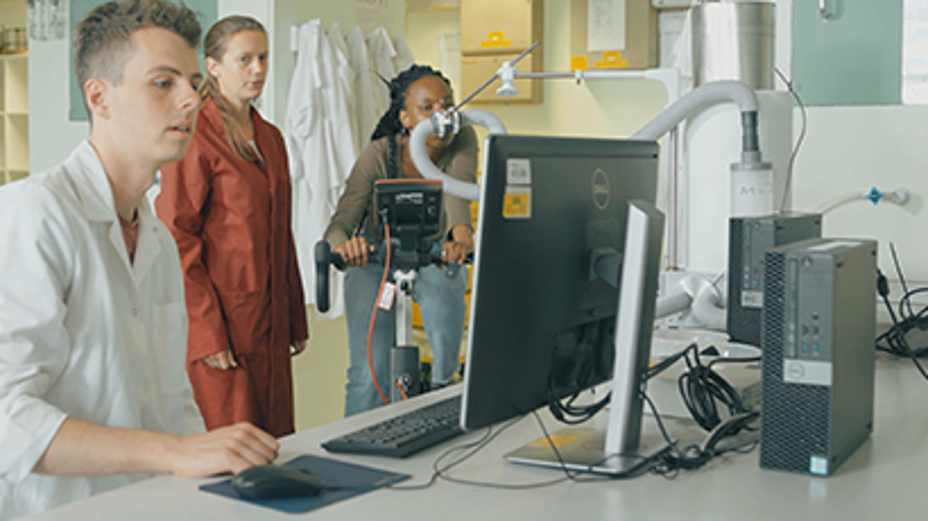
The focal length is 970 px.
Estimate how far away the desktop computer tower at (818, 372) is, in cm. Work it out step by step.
Opposite edges: (821, 238), (815, 475)
Real size ≈ 30.5 cm
Apparent size = sqrt((821 - 815)^2 + (475 - 238)^2) = 237 px
Depth = focal length * real size / apparent size = 970 * 30.5 / 237 = 124.8 cm
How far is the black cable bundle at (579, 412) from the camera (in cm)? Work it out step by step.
Opposite edges: (549, 411), (611, 391)
Real size ≈ 9.6 cm
Apparent size = sqrt((611 - 549)^2 + (411 - 391)^2) = 65 px
Depth = focal length * real size / apparent size = 970 * 9.6 / 65 = 143.3 cm
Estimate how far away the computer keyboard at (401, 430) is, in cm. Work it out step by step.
Opposite edges: (322, 448), (461, 400)
Real size ≈ 21.2 cm
Apparent size = sqrt((461 - 322)^2 + (448 - 400)^2) = 147 px
Depth = focal length * real size / apparent size = 970 * 21.2 / 147 = 139.9 cm
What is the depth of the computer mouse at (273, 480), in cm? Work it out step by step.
Opposite edges: (231, 484), (322, 479)
Real size ≈ 10.8 cm
Apparent size = sqrt((322 - 231)^2 + (484 - 479)^2) = 91 px
Depth = focal length * real size / apparent size = 970 * 10.8 / 91 = 115.1 cm
